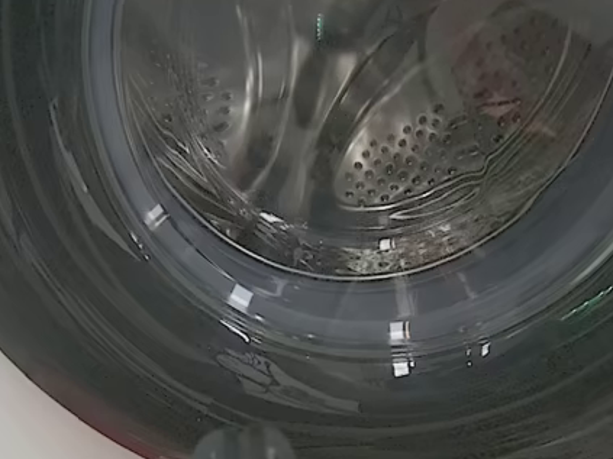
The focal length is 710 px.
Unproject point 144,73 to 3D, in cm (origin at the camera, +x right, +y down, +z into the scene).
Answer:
(-8.0, -7.6, 35.7)

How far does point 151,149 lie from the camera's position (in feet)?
1.227

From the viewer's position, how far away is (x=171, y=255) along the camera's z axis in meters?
0.387

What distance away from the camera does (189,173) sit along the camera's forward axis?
386 mm

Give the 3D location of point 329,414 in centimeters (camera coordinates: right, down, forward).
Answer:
(1.3, 10.5, 39.2)

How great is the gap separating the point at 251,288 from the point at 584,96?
198 millimetres

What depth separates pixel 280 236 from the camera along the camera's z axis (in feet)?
1.340

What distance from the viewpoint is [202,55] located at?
363mm

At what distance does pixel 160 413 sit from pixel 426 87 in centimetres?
22.2

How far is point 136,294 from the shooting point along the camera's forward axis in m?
0.372

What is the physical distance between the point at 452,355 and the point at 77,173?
22.4 cm

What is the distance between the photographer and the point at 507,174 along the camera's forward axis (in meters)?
0.393

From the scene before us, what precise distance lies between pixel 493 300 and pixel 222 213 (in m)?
0.160

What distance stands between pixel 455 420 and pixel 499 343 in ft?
0.159

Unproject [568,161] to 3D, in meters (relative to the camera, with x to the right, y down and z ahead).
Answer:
(0.134, -0.034, 0.382)

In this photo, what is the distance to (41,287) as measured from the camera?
352 millimetres

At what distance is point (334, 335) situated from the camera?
409 mm

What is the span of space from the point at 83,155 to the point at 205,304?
0.338 feet
